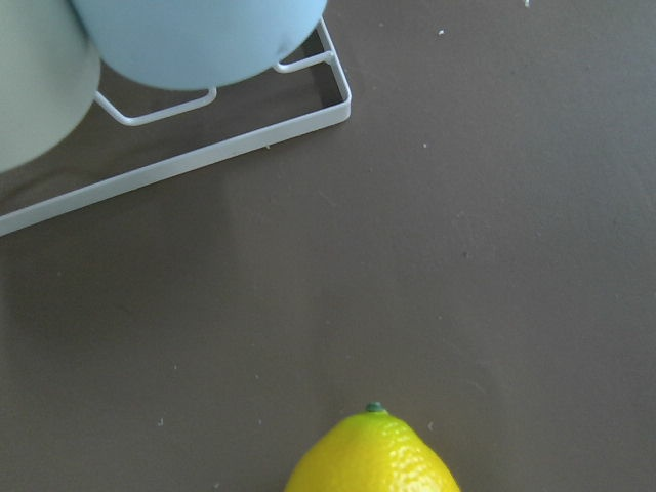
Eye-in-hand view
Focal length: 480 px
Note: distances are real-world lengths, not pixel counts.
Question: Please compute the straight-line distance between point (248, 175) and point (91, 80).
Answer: The segment joining point (248, 175) and point (91, 80) has a length of 9 centimeters.

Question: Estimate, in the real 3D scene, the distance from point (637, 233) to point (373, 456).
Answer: Measured point to point, point (637, 233) and point (373, 456) are 16 centimeters apart.

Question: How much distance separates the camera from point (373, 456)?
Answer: In camera coordinates, point (373, 456) has a depth of 15 centimeters.

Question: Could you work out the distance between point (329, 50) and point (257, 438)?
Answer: Straight-line distance, point (329, 50) to point (257, 438): 18 centimeters.

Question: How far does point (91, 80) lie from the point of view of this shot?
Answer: The camera sees point (91, 80) at a depth of 14 centimeters.

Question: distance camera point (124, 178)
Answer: The scene depth at point (124, 178) is 21 centimeters.

